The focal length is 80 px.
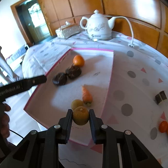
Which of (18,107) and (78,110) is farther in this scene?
(18,107)

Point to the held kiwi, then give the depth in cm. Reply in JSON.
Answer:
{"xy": [80, 115], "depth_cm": 10.0}

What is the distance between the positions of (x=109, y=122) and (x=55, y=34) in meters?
0.988

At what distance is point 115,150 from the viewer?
0.041m

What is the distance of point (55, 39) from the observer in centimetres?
59.3

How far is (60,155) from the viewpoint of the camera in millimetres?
112

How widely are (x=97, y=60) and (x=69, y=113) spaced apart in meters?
0.228

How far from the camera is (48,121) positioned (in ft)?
0.535

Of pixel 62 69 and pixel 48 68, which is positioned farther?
pixel 48 68

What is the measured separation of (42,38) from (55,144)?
450.9 cm

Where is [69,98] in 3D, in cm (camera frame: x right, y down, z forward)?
(-3.7, 3.6, 19.6)

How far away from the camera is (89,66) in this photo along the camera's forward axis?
0.861 ft

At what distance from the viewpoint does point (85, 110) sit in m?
0.106

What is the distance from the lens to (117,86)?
199 mm

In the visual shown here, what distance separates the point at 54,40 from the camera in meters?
0.579

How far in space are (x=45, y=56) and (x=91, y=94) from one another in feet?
1.192

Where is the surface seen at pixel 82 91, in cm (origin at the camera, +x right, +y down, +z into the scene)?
(-0.4, 1.7, 19.3)
